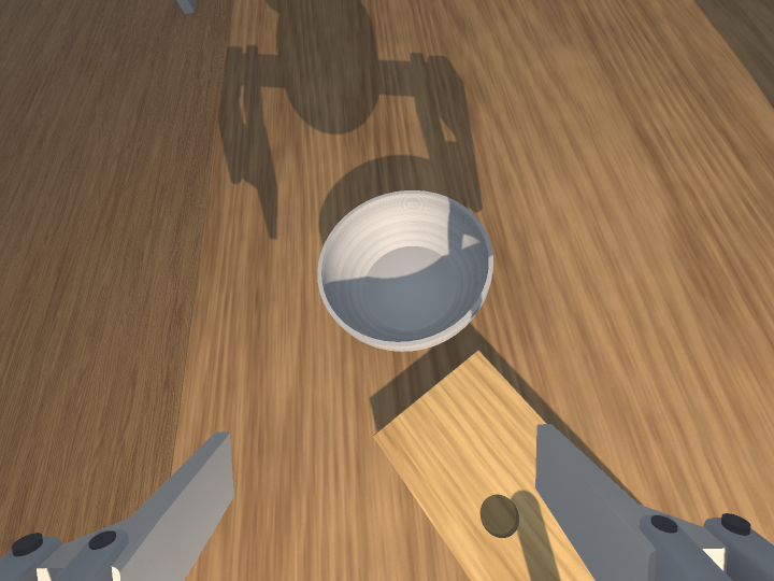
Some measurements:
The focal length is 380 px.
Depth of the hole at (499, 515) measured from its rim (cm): 1.3 cm
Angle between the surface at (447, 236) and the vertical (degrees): 41°
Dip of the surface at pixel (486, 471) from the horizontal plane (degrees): 0°
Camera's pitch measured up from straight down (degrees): 27°
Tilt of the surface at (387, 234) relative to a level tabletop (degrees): 47°
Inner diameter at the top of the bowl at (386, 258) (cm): 10.2 cm
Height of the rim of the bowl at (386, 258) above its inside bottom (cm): 3.6 cm
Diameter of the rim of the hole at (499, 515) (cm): 1.9 cm
